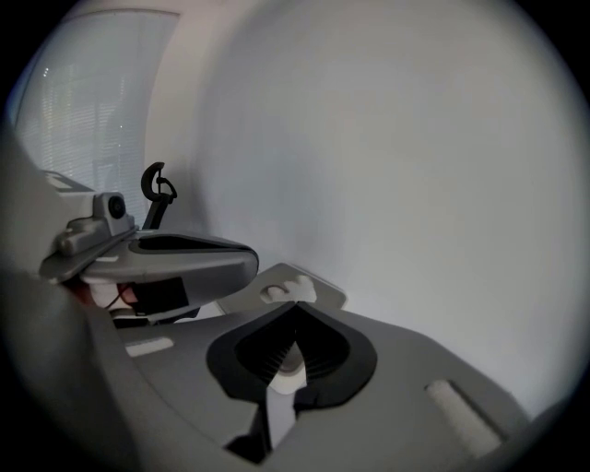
**Which of the spot at 282,256 and the spot at 348,241 is at the front, depth-wise? Reply in plain English.**
The spot at 348,241, it seems.

**distance from camera to the spot at 331,136? Reply in plain English.**
Around 0.168 meters.

**Judge whether the spot at 332,266 lies more than 0.31 meters away from the camera. Answer yes or no.**
no

**Where along the depth axis is the spot at 327,176, counting from the camera? Reply in plain English.**
Estimated at 0.189 meters.

**How far back from the lens is the spot at 253,227? Reply in plain English.**
Close to 0.351 meters.

**what is distance of the spot at 239,189 to the camera
Reply in plain English.**
The depth is 0.359 meters.

